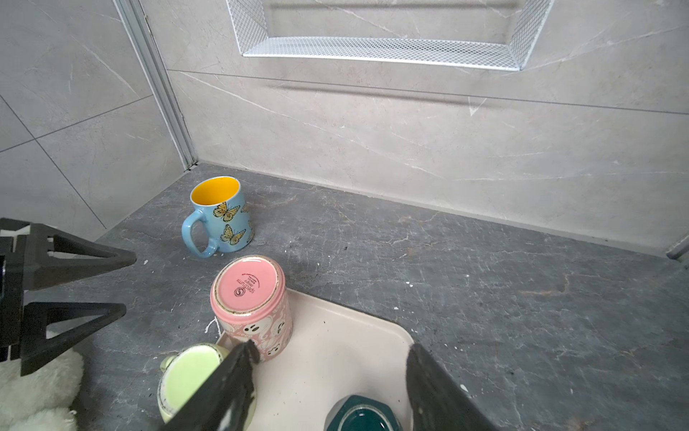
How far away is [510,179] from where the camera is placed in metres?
0.505

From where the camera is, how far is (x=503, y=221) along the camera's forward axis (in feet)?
1.783

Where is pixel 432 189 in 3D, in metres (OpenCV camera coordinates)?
(0.245, -0.059, 0.572)

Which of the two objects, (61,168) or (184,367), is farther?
(61,168)

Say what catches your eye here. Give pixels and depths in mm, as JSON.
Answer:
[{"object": "beige tray", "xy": [336, 336], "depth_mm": 357}, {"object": "blue butterfly mug", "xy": [220, 216], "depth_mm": 415}]

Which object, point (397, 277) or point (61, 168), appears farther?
point (61, 168)

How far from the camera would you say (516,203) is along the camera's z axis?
20.76 inches

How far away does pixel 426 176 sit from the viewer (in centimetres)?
56.0

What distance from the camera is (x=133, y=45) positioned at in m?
0.575

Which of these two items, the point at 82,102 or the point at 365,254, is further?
the point at 82,102

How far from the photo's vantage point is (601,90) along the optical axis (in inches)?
15.07

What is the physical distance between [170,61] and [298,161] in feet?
1.284

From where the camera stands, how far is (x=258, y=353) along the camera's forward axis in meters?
0.312

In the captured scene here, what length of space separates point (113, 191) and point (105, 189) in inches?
0.73

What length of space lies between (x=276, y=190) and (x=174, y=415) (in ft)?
1.896

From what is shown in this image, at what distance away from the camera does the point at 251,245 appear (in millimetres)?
493

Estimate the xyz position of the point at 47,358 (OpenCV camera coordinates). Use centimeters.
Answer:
(-24.8, 11.8, 21.3)

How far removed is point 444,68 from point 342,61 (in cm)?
19.2
